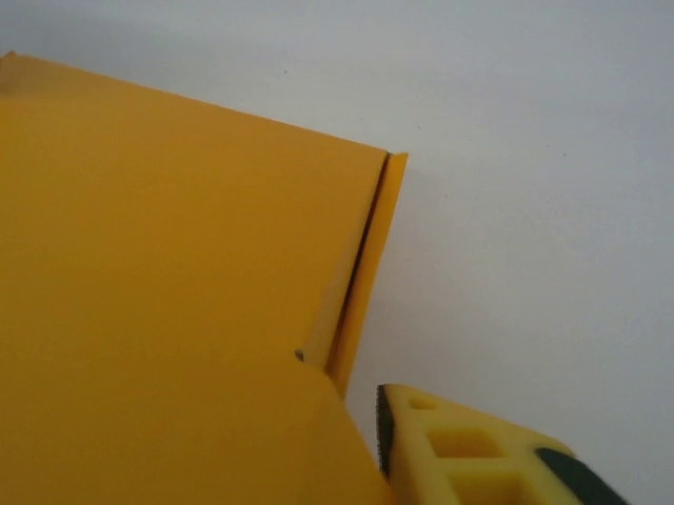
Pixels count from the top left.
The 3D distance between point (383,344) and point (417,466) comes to 87 mm.
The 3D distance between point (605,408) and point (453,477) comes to 116 mm.
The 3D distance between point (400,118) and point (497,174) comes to 56 mm.
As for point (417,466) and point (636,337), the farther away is point (636,337).
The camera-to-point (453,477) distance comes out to 57 mm.
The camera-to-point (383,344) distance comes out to 147 mm.
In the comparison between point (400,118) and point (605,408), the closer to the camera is point (605,408).
